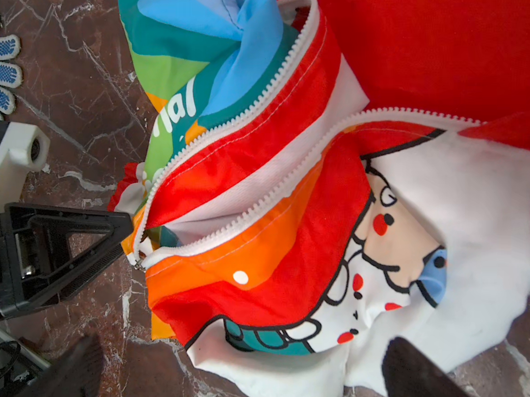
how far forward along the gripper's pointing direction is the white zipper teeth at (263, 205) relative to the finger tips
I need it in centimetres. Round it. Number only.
7
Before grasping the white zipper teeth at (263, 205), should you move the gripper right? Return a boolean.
true
